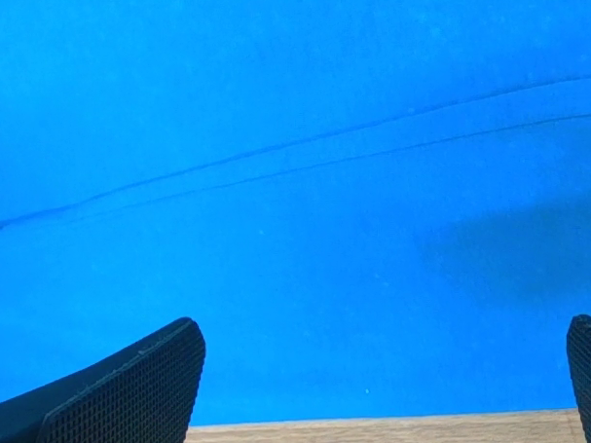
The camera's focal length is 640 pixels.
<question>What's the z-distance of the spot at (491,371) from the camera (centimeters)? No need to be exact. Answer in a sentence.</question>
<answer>The spot at (491,371) is at a depth of 22 cm.</answer>
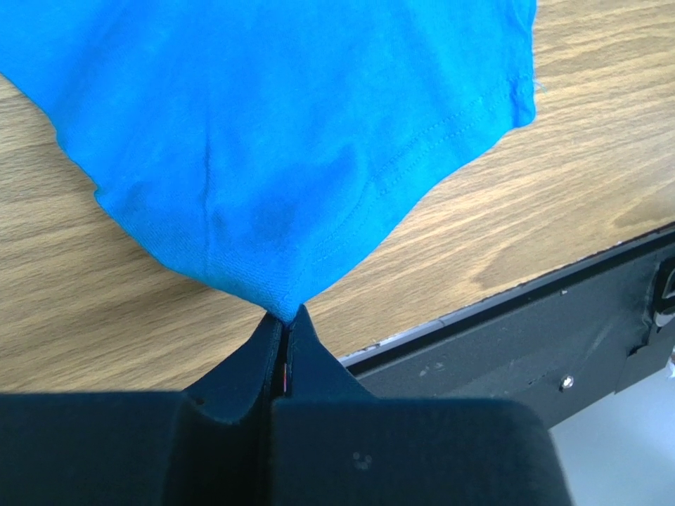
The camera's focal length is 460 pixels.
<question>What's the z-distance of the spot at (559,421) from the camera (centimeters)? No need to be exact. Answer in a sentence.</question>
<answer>The spot at (559,421) is at a depth of 34 cm.</answer>
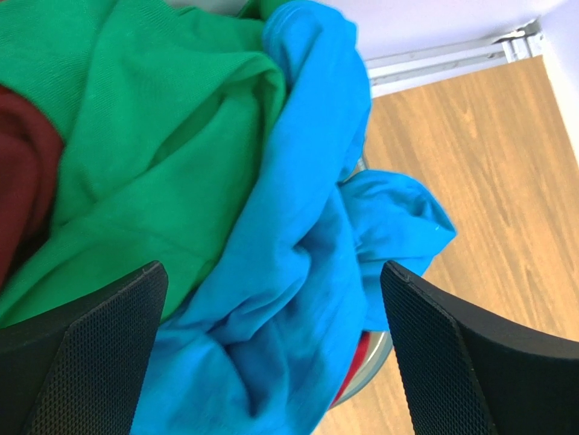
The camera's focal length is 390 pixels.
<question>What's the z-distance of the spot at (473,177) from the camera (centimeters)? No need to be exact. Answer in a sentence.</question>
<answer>The spot at (473,177) is at a depth of 43 cm.</answer>
